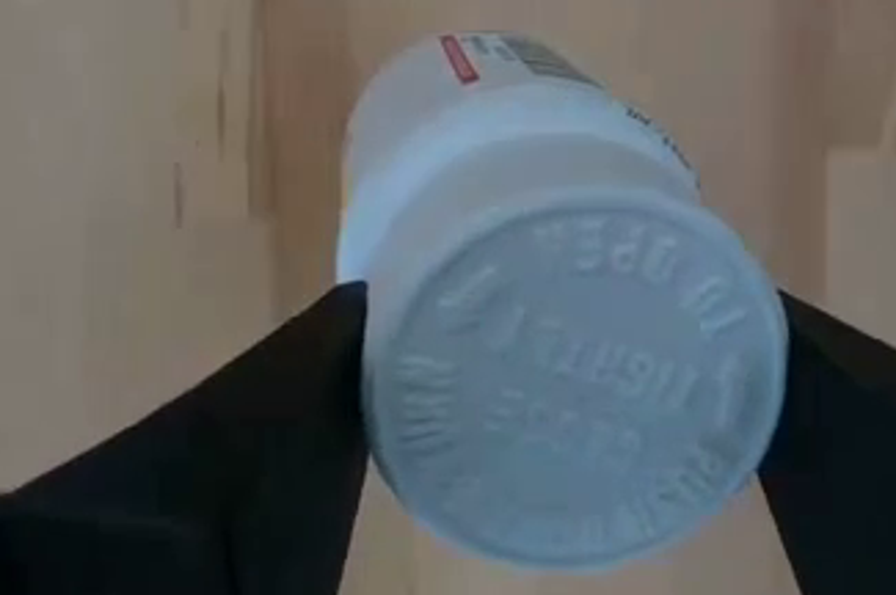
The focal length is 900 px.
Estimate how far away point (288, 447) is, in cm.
7.1
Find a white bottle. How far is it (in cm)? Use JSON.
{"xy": [574, 340], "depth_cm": 8.6}
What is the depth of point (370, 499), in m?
0.219
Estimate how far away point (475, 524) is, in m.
0.090
